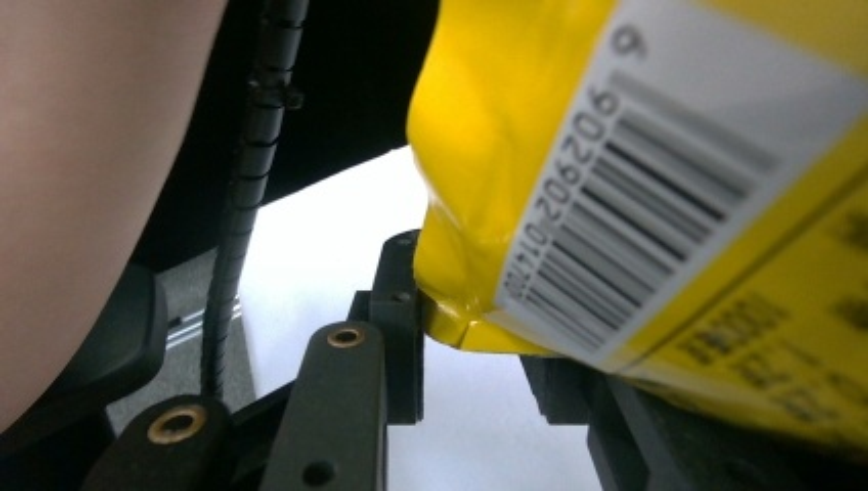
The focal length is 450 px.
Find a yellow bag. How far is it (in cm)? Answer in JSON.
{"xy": [637, 129], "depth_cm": 4.1}
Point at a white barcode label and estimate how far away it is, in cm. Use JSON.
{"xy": [649, 185], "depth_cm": 4.3}
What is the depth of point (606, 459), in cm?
7.2
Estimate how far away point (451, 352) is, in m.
0.236
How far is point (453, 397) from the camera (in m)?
0.219
